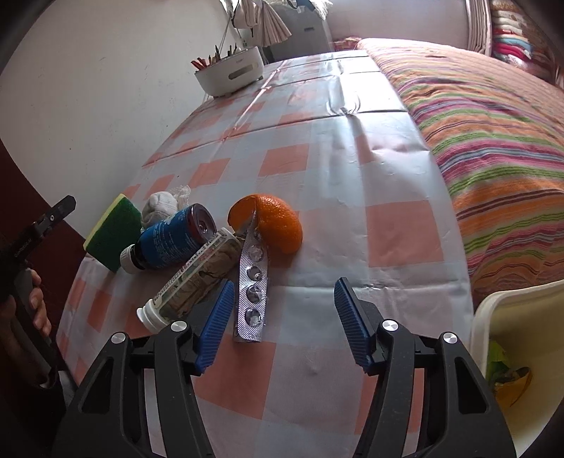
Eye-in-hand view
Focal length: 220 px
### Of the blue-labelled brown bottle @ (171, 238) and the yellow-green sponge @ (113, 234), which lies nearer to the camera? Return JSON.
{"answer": "blue-labelled brown bottle"}

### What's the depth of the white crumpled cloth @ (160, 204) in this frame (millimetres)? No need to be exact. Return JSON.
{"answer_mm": 204}

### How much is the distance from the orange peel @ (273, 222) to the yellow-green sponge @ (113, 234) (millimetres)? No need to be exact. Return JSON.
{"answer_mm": 220}

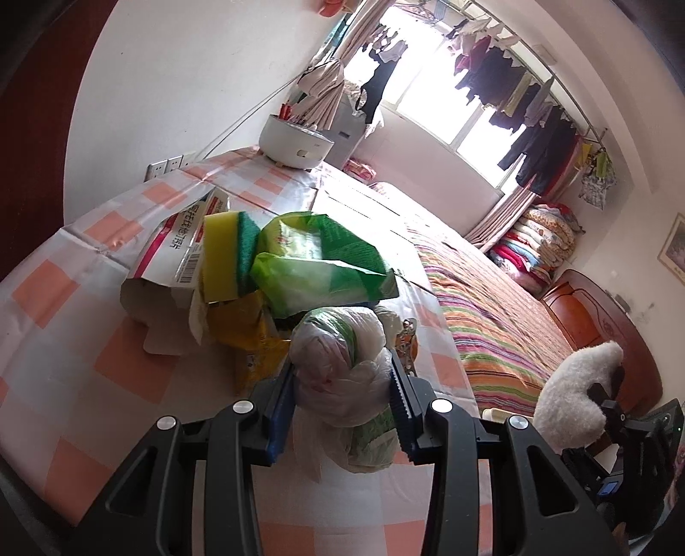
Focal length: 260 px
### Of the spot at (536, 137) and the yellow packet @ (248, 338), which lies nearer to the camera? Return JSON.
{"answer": "yellow packet @ (248, 338)"}

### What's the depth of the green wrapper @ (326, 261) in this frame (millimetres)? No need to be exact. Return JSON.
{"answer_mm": 175}

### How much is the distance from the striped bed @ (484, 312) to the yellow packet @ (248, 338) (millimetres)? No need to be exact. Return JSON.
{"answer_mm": 628}

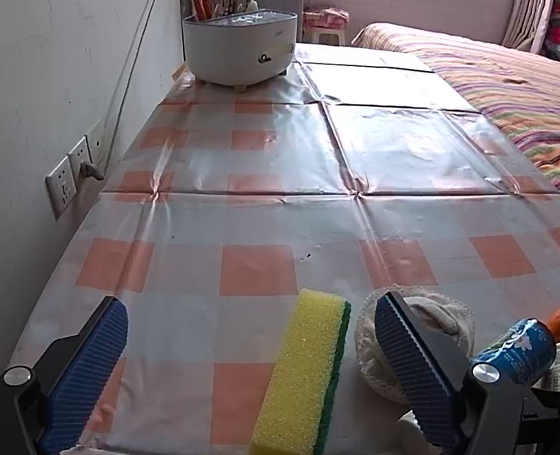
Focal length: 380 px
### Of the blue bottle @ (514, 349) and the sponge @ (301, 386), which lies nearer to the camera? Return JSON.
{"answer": "sponge"}

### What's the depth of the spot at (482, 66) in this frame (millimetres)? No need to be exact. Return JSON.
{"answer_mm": 908}

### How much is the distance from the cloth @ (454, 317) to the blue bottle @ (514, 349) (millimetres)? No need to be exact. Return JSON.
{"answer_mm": 45}

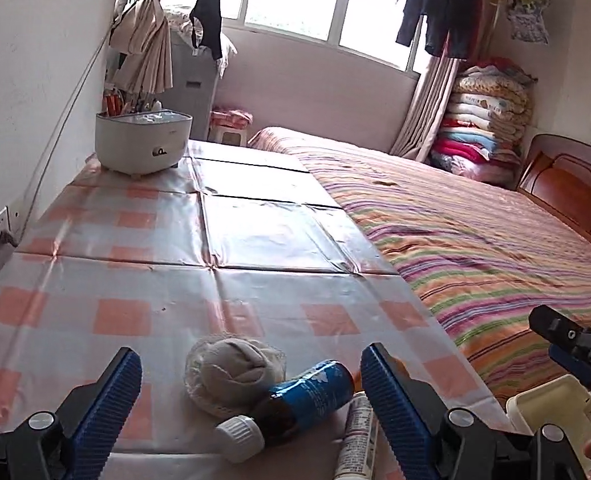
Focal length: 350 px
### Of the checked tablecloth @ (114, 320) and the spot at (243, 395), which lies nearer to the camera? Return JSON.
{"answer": "spot at (243, 395)"}

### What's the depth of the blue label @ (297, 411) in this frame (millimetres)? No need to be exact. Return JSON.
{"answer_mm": 224}

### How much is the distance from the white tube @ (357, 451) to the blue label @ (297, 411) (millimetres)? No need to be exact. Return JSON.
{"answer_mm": 54}

